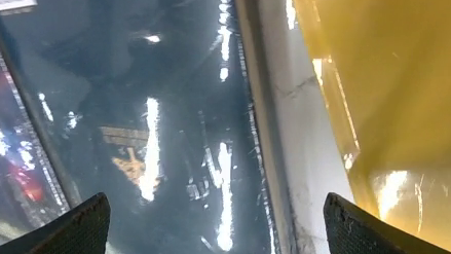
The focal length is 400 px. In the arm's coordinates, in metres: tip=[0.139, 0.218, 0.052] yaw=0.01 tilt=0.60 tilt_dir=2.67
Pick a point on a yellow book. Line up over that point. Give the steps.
Yellow book: at (427, 52)
Where the gripper would land: (247, 165)
Gap right in the picture ≈ 0.055 m
Gap up in the picture ≈ 0.059 m
Picture right, in the arm's axes = (cos(yaw), sin(yaw)) = (cos(0.01), sin(0.01)) = (1.000, 0.010)
Picture up, in the arm's axes = (-sin(yaw), cos(yaw)) = (-0.010, 1.000)
Move = gap right × picture right + gap up × picture up = 0.055 × (1.000, 0.010) + 0.059 × (-0.010, 1.000) = (0.054, 0.060) m
Goal = tip + move = (0.139, 0.218) + (0.054, 0.060) = (0.193, 0.278) m
Length of the move = √(0.054² + 0.060²) = 0.081 m
Lined up already (within 0.02 m)? 0.081 ≥ 0.02, so no
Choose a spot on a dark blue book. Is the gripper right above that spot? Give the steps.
Dark blue book: at (130, 83)
Where the gripper would land: (247, 165)
Gap right in the picture ≈ -0.058 m
Gap up in the picture ≈ 0.025 m
Picture right, in the arm's axes = (cos(yaw), sin(yaw)) = (cos(0.01), sin(0.01)) = (1.000, 0.010)
Picture up, in the arm's axes = (-sin(yaw), cos(yaw)) = (-0.010, 1.000)
Move = gap right × picture right + gap up × picture up = -0.058 × (1.000, 0.010) + 0.025 × (-0.010, 1.000) = (-0.058, 0.024) m
Goal = tip + move = (0.139, 0.218) + (-0.058, 0.024) = (0.081, 0.242) m
Length of the move = √((-0.058)² + 0.024²) = 0.063 m
Lined up (within 0.02 m)? 0.063 ≥ 0.02, so no
